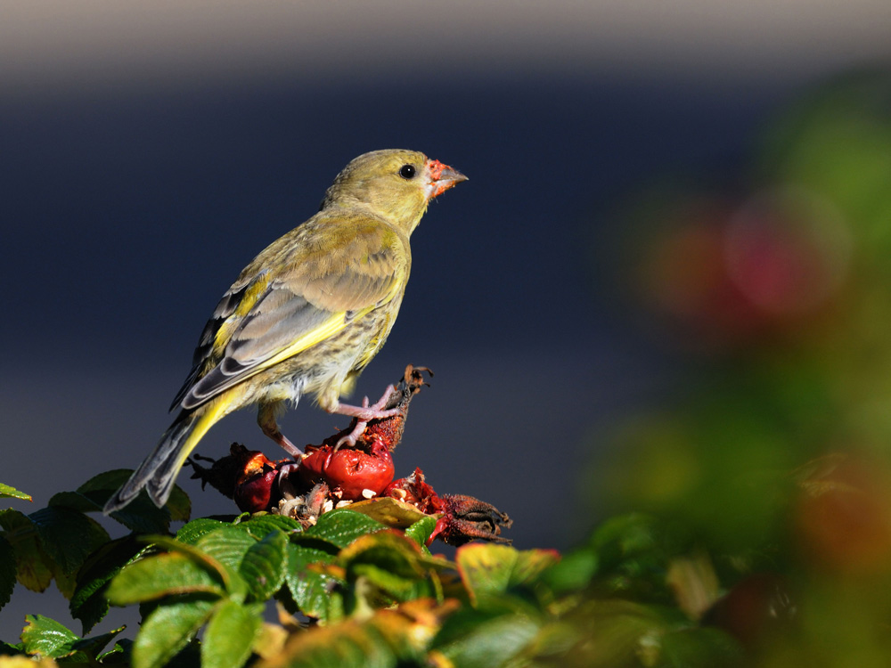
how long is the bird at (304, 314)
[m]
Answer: Estimated 0.136 m.
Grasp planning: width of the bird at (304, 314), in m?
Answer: I'd estimate 0.054 m.
